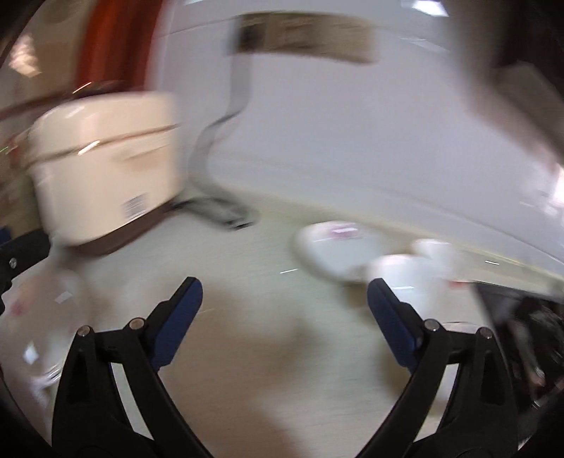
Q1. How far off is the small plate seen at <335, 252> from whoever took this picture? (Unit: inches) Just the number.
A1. 13.6

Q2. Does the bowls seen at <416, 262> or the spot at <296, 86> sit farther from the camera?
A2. spot at <296, 86>

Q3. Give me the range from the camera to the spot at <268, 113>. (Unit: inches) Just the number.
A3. 14.1

